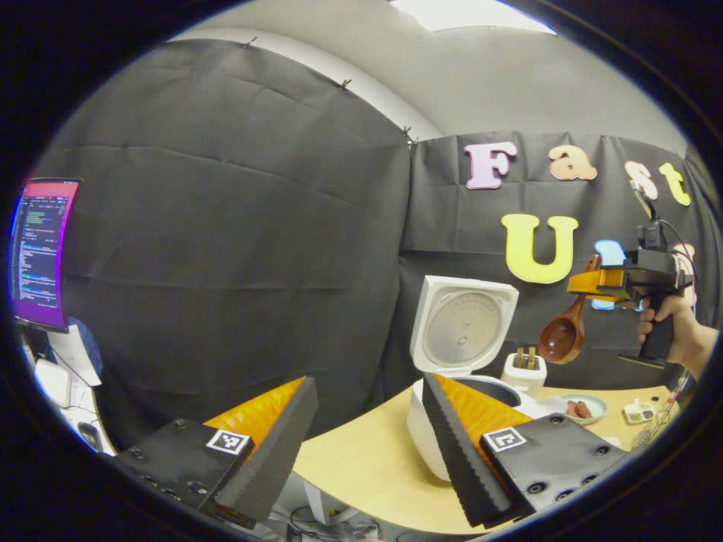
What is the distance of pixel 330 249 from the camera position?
96.8cm

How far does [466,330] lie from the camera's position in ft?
1.754

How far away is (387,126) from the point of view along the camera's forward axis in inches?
50.26

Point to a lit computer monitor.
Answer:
[38, 251]

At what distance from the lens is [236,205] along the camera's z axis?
64.8 cm

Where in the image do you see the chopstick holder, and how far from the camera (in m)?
(524, 371), 0.521 m

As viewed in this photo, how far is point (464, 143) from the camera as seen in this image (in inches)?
46.92

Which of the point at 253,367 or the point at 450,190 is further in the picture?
the point at 450,190

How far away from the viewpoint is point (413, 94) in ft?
7.639

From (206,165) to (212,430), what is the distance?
0.762m

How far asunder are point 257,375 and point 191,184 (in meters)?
0.746

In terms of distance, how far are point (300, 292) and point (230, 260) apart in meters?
0.305

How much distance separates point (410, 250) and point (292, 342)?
80.5cm

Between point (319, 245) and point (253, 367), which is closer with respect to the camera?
point (253, 367)

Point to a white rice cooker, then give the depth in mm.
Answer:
(459, 353), 547 mm

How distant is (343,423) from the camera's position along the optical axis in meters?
1.029

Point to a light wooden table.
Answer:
(365,459)

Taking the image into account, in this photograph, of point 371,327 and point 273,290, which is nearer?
point 273,290

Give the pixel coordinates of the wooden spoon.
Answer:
(562, 339)

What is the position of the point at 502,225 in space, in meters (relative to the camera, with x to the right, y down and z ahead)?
(0.652, -0.242, 0.959)

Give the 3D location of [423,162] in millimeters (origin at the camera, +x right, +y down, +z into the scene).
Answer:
(398, -794, 1375)

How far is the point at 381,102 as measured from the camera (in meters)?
2.140
